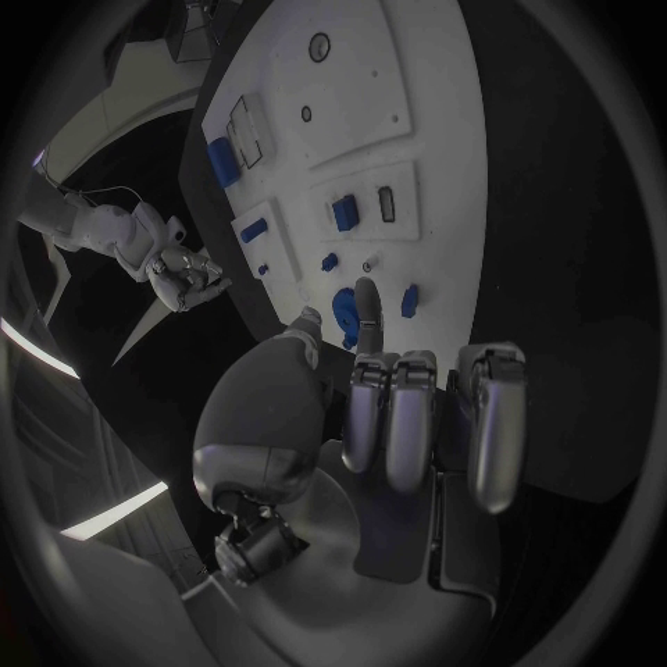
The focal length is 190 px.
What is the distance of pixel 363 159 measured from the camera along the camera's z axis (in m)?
0.13

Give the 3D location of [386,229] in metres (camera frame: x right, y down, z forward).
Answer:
(0.044, -0.073, 0.154)

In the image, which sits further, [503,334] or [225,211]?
[225,211]

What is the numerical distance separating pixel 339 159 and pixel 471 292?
0.15 meters

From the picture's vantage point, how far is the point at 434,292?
6.52 inches

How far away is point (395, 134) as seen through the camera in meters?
0.10

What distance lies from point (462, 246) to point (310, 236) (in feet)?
0.58

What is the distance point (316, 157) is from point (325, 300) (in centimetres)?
17.1

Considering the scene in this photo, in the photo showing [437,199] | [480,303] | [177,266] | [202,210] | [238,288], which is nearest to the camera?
[437,199]

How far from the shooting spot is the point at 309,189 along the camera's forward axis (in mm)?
177

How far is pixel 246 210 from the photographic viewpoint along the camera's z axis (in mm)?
285

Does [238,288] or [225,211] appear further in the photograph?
[238,288]

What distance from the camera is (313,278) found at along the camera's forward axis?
11.10 inches

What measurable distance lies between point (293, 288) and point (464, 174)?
0.952 feet

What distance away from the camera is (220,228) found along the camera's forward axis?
0.41 metres

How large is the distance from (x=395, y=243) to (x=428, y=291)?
48mm

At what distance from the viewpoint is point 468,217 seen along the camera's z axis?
4.30 inches

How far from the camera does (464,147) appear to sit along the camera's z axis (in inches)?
3.34

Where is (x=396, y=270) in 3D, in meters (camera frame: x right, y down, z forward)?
(0.060, -0.052, 0.181)

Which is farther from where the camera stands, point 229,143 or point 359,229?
point 229,143

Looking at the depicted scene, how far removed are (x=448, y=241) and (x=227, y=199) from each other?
1.309 ft

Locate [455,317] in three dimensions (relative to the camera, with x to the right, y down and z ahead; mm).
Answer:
(114, -14, 163)

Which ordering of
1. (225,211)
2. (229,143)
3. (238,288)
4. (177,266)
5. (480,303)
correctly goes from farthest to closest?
(238,288) > (225,211) > (177,266) > (229,143) > (480,303)
